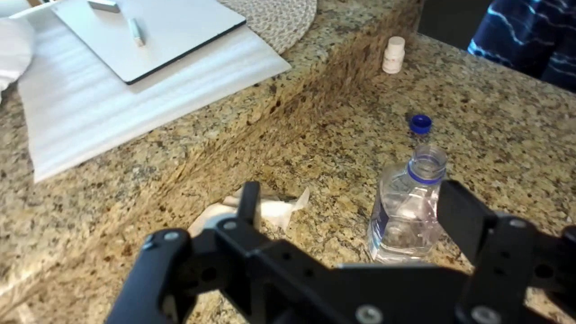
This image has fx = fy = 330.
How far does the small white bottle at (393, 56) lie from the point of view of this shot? approximately 57 cm
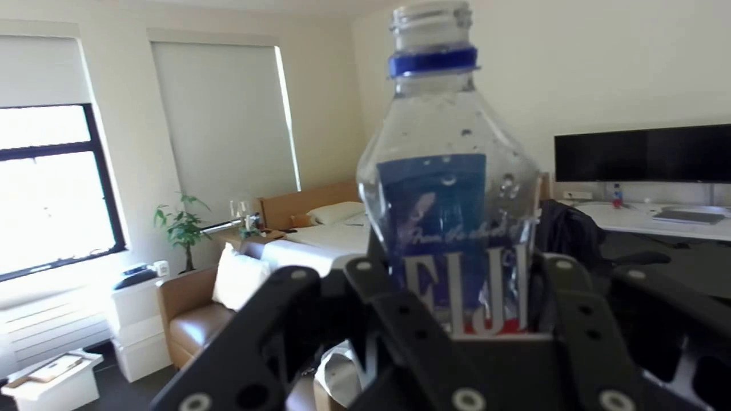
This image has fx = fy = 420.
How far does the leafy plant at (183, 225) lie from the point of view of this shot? approximately 322 cm
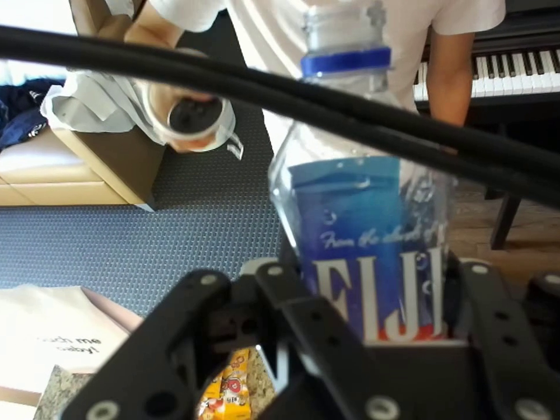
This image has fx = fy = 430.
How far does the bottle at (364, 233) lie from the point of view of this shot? approximately 13 cm
